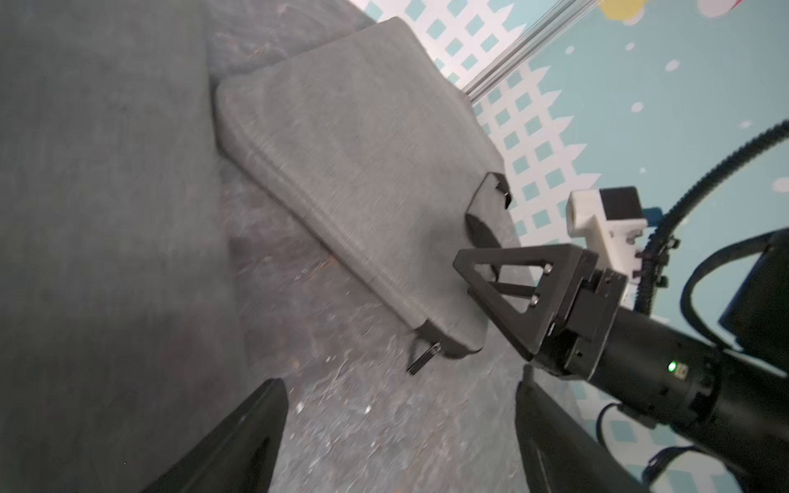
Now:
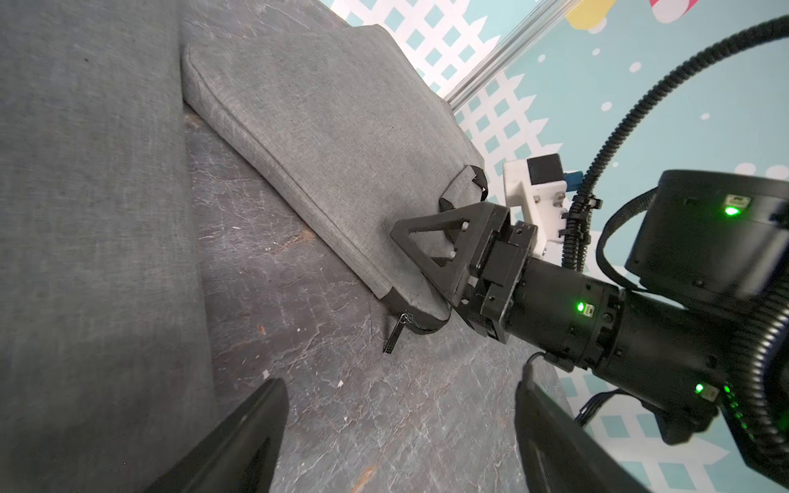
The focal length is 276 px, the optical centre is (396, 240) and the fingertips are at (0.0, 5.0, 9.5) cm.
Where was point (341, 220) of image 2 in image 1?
[376, 257]
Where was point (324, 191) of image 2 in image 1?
[358, 228]
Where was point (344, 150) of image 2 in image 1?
[373, 180]
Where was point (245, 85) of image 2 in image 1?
[277, 125]
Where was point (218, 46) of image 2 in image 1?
[248, 84]
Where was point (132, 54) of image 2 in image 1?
[165, 93]
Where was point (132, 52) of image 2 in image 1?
[166, 91]
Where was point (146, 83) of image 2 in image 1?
[181, 124]
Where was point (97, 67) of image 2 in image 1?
[134, 116]
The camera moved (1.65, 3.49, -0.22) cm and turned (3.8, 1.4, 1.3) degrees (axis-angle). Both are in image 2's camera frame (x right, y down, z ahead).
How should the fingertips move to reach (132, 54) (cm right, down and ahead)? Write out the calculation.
Match in image 1: (165, 93)
Lens distortion: small
With the camera's turn undone = (165, 93) rotated by (-3.8, -1.4, -1.3) degrees = (158, 118)
Shift in y = 118 - 54 = 64 px
Pixels from centre = 118 - 240 = -122 px
Depth = (focal length · move down - pixels from centre · move ahead) / shift = (276 · 3.49 - (-122) · (-0.22)) / 64 = (963.24 - 26.84) / 64 = 936.4 / 64 = 14.6 cm
Right of the camera ≈ -14.0 cm
Down from the camera ≈ -9.2 cm
From the fingertips = (right, down, depth) - fingertips = (-14.0, -9.2, 14.6) - (0.0, 5.0, 9.5) = (-14.0, -14.2, 5.1) cm
If I closed now, would that point be between the fingertips? no
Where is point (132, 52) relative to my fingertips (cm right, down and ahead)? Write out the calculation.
Match in image 1: (166, 91)
Lens distortion: small
With the camera's turn undone = (166, 91) rotated by (-3.8, -1.4, -1.3) degrees = (159, 116)
Shift in y = 116 - 52 = 64 px
Pixels from centre = 116 - 240 = -124 px
Depth = (focal length · move down - pixels from centre · move ahead) / shift = (276 · 3.49 - (-124) · (-0.22)) / 64 = (963.24 - 27.28) / 64 = 935.96 / 64 = 14.6 cm
Right of the camera ≈ -14.0 cm
Down from the camera ≈ -9.4 cm
From the fingertips = (right, down, depth) - fingertips = (-14.0, -9.4, 14.6) - (0.0, 5.0, 9.5) = (-14.0, -14.4, 5.1) cm
If I closed now, would that point be between the fingertips? no
